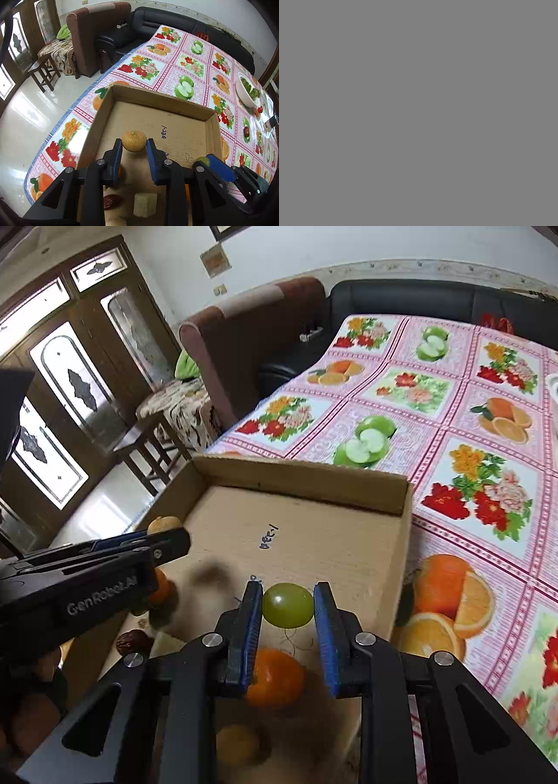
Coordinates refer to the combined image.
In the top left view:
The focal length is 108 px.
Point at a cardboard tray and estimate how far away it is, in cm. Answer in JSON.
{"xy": [157, 99], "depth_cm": 17.8}
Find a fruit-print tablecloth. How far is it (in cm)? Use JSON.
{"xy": [174, 72], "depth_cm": 25.6}
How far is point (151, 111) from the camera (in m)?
0.193
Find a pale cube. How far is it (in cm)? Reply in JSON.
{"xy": [145, 204], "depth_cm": 9.4}
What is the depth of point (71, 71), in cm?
129.5
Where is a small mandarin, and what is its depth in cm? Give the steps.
Position in the image: (134, 141)
Endpoints: (122, 141), (147, 141)
Span in pixels = 147 − 122 = 25 px
Actual span ≈ 2.8 cm
Depth = focal length × actual span / span in pixels = 108 × 2.8 / 25 = 12.1 cm
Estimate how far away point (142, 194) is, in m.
0.103
